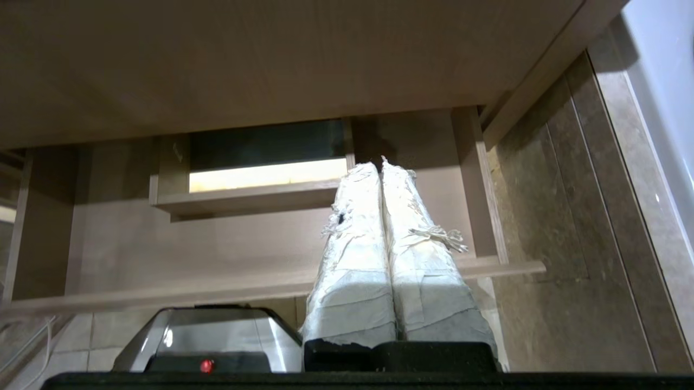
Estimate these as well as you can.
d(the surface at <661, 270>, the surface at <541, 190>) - 27 cm
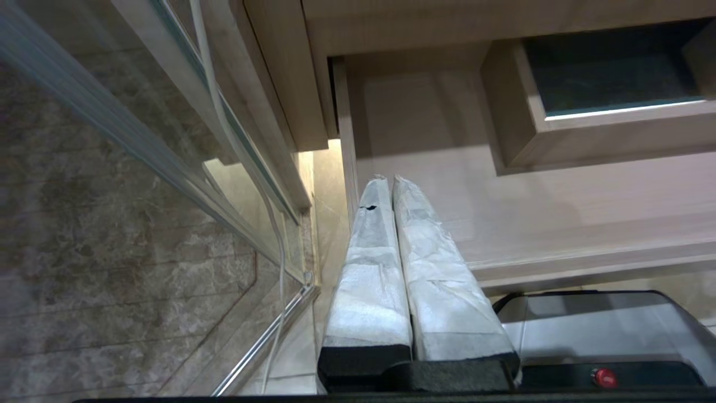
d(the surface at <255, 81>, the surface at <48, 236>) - 74 cm
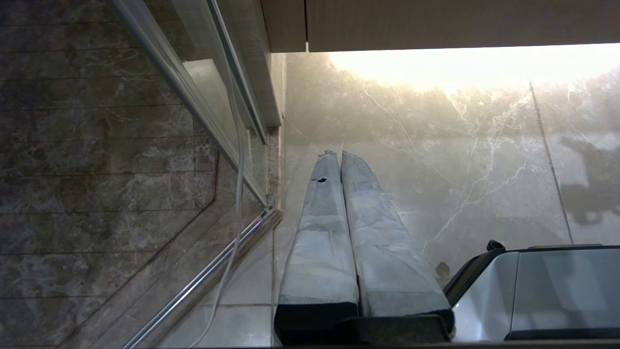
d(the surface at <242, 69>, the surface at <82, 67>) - 53 cm
